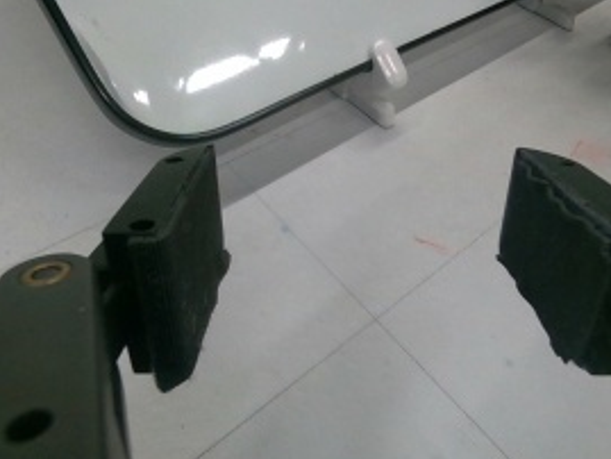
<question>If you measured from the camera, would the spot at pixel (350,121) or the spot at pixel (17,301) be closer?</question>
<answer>The spot at pixel (17,301)</answer>
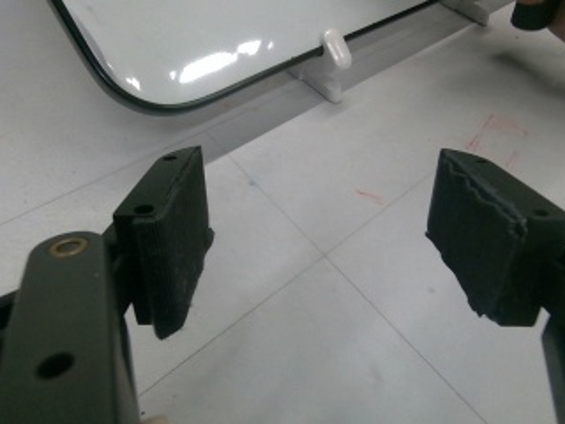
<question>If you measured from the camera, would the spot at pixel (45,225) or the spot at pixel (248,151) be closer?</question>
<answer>The spot at pixel (45,225)</answer>
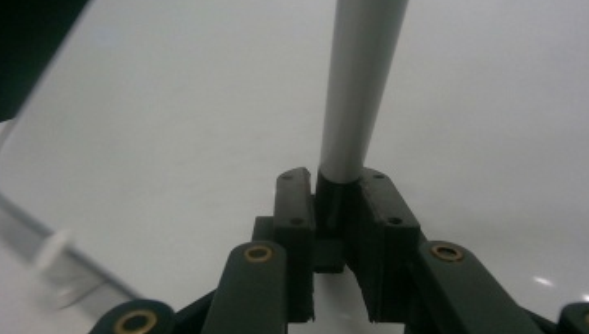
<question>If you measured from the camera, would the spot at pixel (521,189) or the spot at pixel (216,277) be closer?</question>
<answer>The spot at pixel (521,189)</answer>
